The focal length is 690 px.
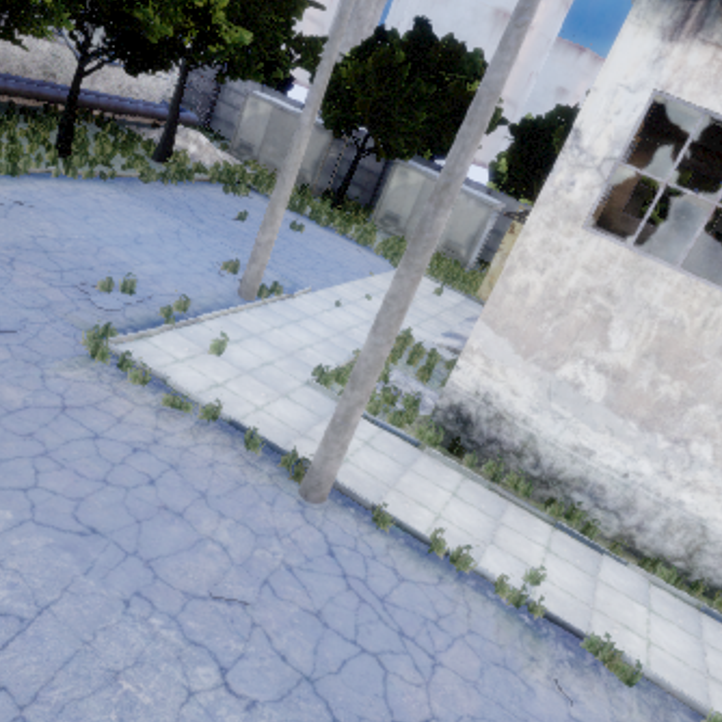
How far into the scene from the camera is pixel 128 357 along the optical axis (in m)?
13.1

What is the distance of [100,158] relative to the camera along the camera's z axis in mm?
25182

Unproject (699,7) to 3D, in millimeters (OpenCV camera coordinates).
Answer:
(5691, -5950, 11762)

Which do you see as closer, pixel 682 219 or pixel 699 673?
pixel 699 673

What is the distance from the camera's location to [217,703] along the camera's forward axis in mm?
7376

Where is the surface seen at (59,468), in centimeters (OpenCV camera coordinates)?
(-428, 152, 974)

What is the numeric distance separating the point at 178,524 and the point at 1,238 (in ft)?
32.8

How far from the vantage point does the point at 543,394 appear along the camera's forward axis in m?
14.1

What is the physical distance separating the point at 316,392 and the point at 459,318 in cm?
1141

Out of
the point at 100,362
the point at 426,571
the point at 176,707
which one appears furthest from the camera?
the point at 100,362

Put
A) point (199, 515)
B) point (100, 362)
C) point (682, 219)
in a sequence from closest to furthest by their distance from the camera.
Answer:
point (199, 515), point (100, 362), point (682, 219)

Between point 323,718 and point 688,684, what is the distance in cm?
656

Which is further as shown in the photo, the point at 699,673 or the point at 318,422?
the point at 318,422

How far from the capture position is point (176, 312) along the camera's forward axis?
1611 cm

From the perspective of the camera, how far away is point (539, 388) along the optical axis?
556 inches

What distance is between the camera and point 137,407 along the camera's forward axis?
39.0 feet

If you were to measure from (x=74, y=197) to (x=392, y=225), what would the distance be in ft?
56.8

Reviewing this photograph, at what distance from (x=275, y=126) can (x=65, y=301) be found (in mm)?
24129

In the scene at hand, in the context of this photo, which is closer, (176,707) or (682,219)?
(176,707)

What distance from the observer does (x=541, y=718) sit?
29.6 ft

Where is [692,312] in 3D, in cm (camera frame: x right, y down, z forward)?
(608, -89, 1276)

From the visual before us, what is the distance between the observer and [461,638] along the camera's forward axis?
32.2ft

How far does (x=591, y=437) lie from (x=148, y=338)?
366 inches
